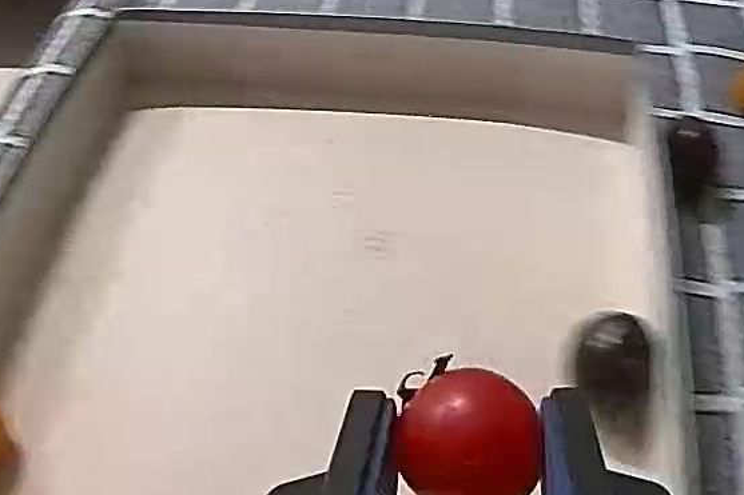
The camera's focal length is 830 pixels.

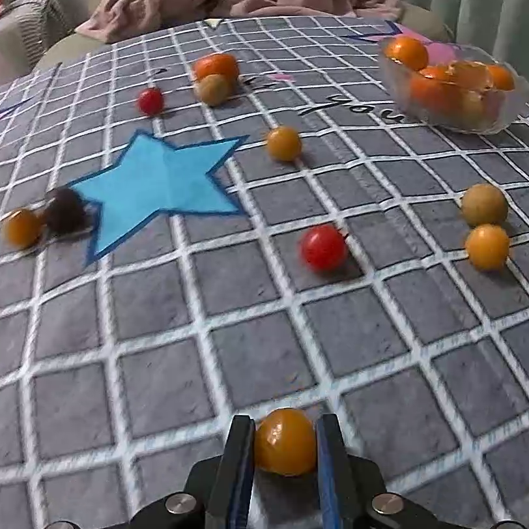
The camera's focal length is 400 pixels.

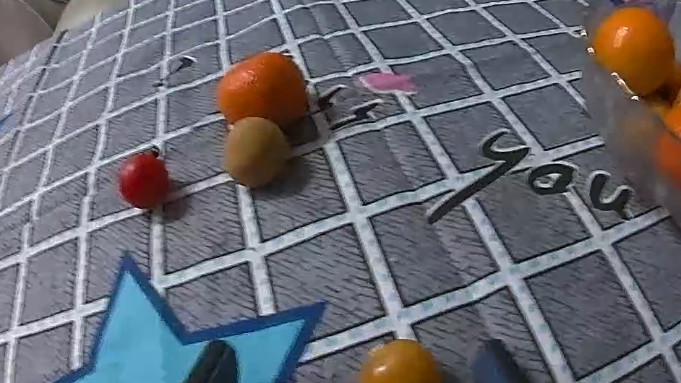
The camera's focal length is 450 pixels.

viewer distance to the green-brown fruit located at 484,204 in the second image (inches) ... 7.2
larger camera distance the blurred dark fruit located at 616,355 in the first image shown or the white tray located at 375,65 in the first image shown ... white tray
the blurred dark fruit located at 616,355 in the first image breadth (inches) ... 0.9
